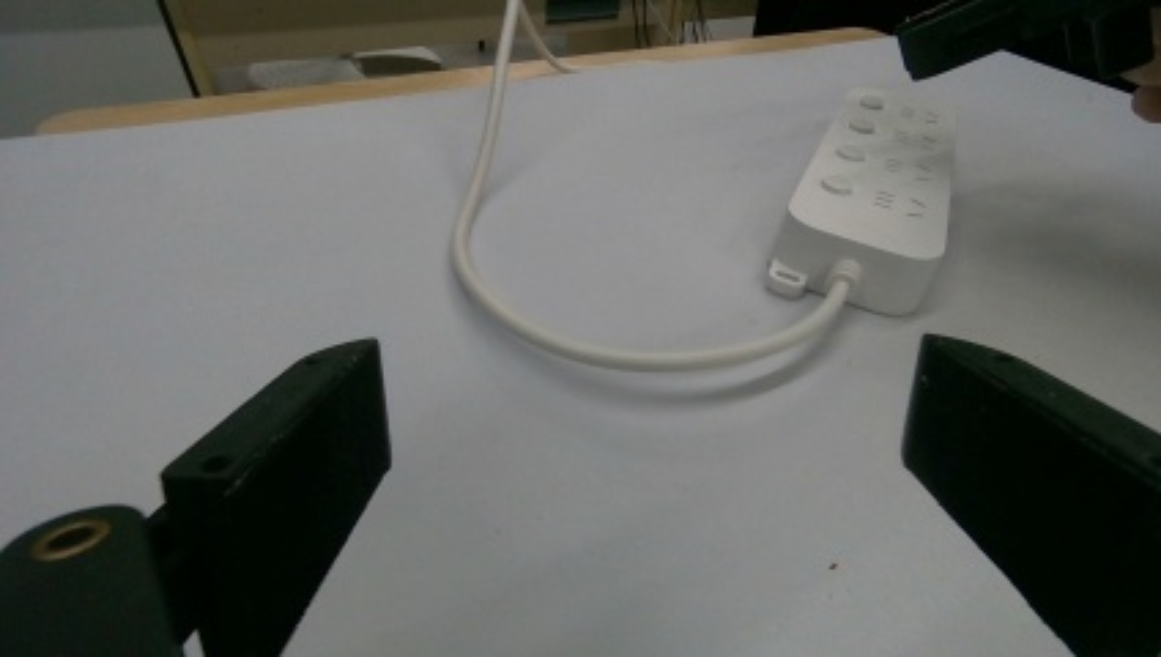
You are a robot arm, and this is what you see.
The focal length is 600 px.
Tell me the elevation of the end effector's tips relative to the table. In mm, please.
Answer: 80 millimeters
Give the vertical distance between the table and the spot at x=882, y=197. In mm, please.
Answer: 30 millimeters
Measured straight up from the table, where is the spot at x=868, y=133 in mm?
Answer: 30 millimeters
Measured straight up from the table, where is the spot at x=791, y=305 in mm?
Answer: 0 millimeters
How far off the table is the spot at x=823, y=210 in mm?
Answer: 30 millimeters
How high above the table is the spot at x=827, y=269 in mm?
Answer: 16 millimeters
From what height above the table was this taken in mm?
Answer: 160 millimeters
